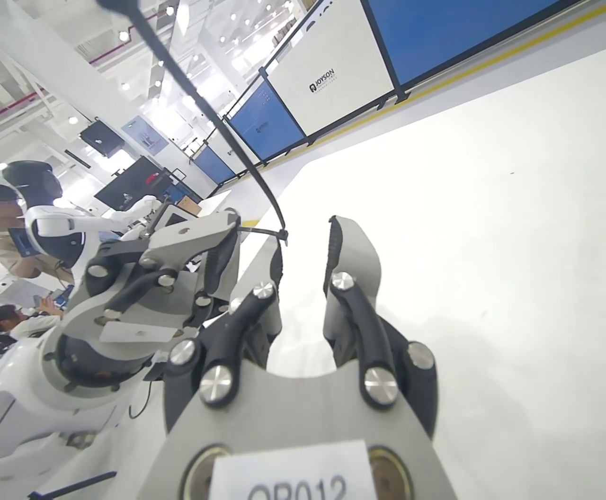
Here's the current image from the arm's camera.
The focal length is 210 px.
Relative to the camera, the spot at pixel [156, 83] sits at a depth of 438.3 cm.
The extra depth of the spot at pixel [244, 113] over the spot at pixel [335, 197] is 255.9 cm.
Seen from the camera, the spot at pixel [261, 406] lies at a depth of 5.6 cm.
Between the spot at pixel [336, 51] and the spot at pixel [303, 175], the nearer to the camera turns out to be the spot at pixel [303, 175].
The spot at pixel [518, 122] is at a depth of 29.2 cm.
